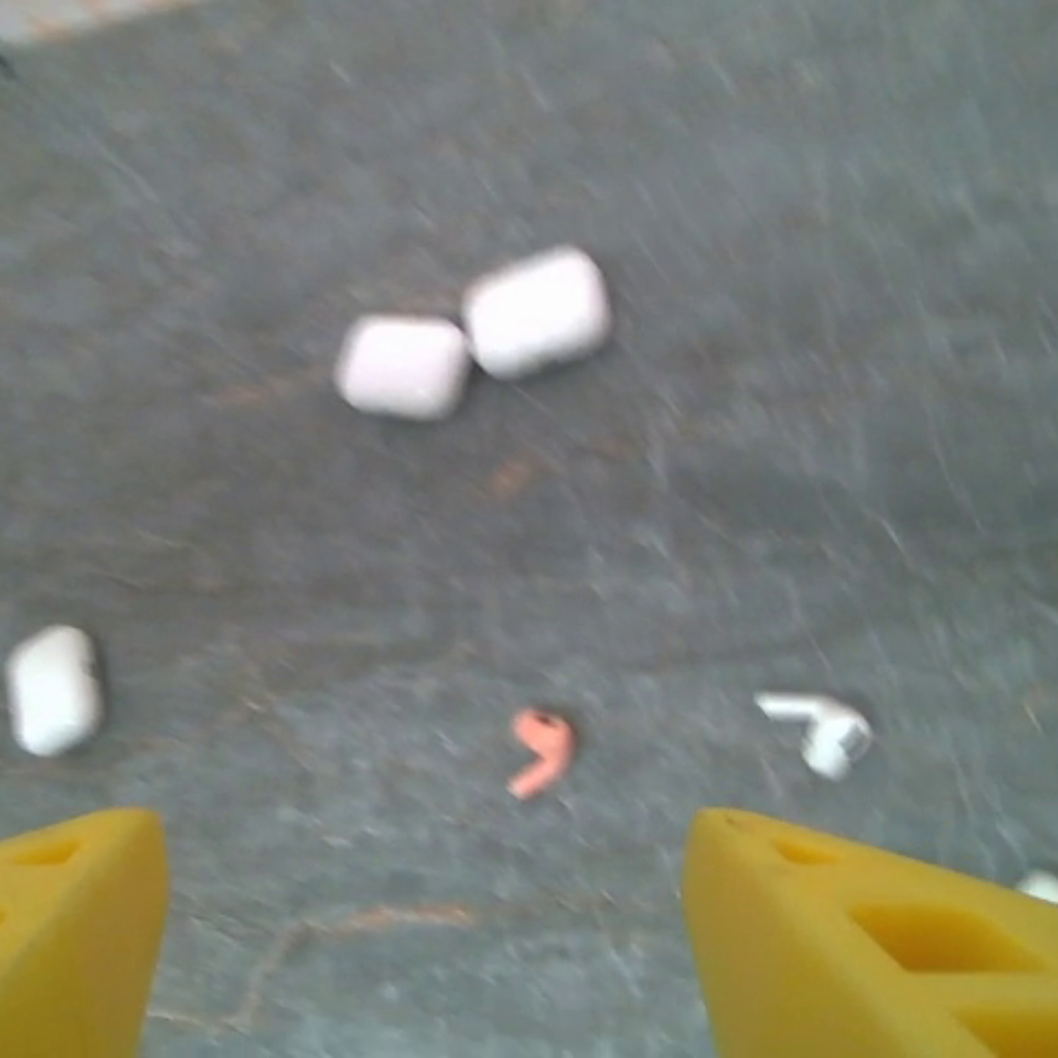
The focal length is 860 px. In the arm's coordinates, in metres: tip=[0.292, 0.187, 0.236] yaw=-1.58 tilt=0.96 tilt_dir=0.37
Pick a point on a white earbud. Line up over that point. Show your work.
White earbud: pixel (816, 728)
Where the gripper would land: (751, 878)
Error right in the image ~ 0.027 m
Error up in the image ~ 0.043 m
Image right, in the arm's axes = (cos(yaw), sin(yaw)) = (cos(-1.58), sin(-1.58)) = (-0.009, -1.000)
Image up, in the arm's axes = (-sin(yaw), cos(yaw)) = (1.000, -0.009)
Move = error right * image right + error up * image up = 0.027 * (-0.009, -1.000) + 0.043 * (1.000, -0.009) = (0.043, -0.027) m
Goal = tip + move = (0.292, 0.187) + (0.043, -0.027) = (0.335, 0.160) m
Length of the move = sqrt(0.043**2 + (-0.027)**2) = 0.051 m
Lined up already (within 0.02 m)? 0.051 >= 0.02, so no
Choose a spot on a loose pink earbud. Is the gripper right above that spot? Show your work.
Loose pink earbud: pixel (541, 752)
Where the gripper would land: (751, 878)
Error right in the image ~ -0.065 m
Error up in the image ~ 0.042 m
Image right, in the arm's axes = (cos(yaw), sin(yaw)) = (cos(-1.58), sin(-1.58)) = (-0.009, -1.000)
Image up, in the arm's axes = (-sin(yaw), cos(yaw)) = (1.000, -0.009)
Move = error right * image right + error up * image up = -0.065 * (-0.009, -1.000) + 0.042 * (1.000, -0.009) = (0.043, 0.065) m
Goal = tip + move = (0.292, 0.187) + (0.043, 0.065) = (0.335, 0.252) m
Length of the move = sqrt(0.043**2 + 0.065**2) = 0.078 m
Lined up (within 0.02 m)? 0.078 >= 0.02, so no
